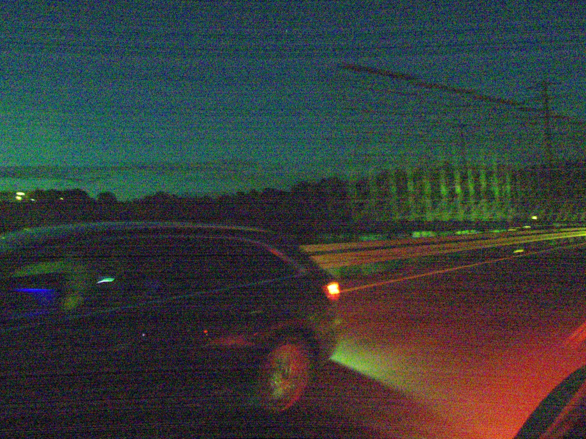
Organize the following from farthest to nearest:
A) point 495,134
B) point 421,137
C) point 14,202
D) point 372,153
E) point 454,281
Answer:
point 495,134
point 421,137
point 372,153
point 454,281
point 14,202

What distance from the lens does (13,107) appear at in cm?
452

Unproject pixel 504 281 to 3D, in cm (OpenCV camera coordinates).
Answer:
(492, 140, 889)

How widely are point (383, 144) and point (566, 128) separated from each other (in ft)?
119

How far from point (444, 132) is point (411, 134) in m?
7.43

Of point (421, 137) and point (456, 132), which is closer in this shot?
point (421, 137)

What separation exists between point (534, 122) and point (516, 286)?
53.2 metres

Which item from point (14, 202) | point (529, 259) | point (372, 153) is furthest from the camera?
point (372, 153)

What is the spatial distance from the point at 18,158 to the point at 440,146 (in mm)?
46152

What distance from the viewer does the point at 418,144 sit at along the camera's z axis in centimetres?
4225

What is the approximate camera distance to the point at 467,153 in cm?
4832

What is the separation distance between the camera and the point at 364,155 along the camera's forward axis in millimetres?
34988

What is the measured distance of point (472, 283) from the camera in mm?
8592

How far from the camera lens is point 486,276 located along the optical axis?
9.62 m

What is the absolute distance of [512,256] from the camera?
14.5m

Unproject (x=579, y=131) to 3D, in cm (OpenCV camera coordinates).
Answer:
(4311, -1286, 5811)

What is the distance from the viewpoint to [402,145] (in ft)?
135

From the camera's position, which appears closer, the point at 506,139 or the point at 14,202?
the point at 14,202

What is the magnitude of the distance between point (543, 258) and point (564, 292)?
753 cm

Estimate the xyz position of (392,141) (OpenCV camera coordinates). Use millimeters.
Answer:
(10813, -8214, 40489)

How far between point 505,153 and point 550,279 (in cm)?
5021

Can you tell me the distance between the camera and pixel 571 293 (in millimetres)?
7602

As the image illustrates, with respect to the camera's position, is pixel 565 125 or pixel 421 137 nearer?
pixel 421 137
